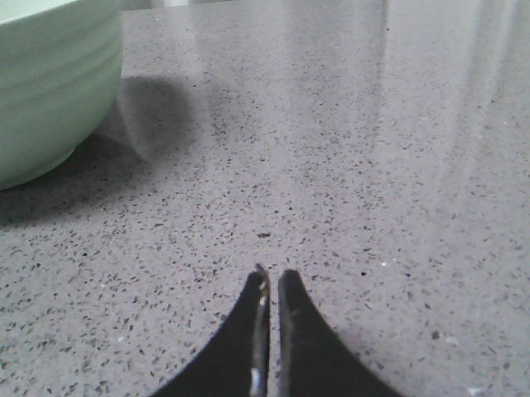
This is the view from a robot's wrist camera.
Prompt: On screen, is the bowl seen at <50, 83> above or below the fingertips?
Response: Above.

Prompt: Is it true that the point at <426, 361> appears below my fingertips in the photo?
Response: Yes.

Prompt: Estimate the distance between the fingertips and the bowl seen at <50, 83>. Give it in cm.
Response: Approximately 15.1 cm.

